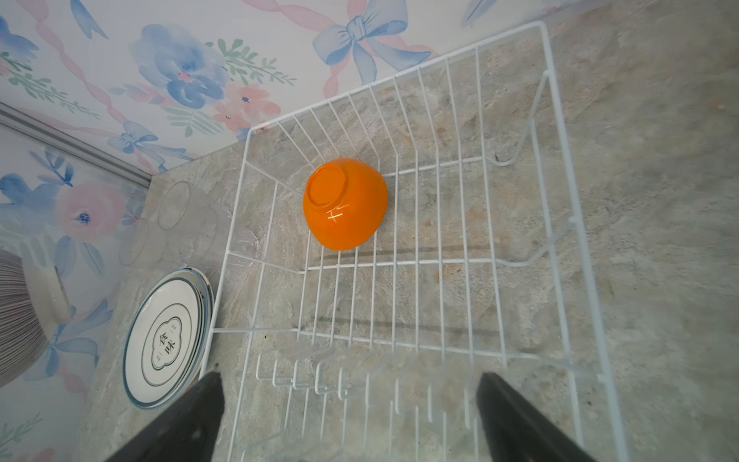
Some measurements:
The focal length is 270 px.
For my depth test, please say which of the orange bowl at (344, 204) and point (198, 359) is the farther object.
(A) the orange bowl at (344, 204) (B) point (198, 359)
B
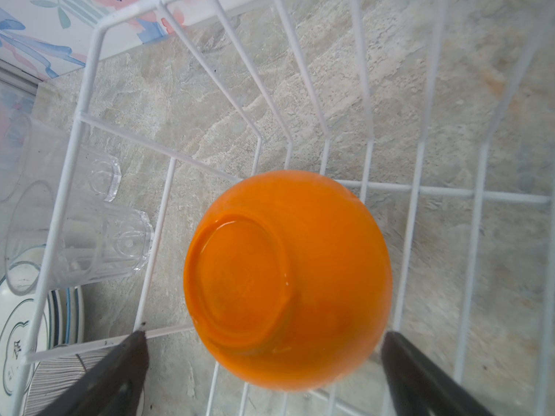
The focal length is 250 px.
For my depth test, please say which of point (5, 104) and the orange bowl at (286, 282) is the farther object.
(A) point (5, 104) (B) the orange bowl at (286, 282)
A
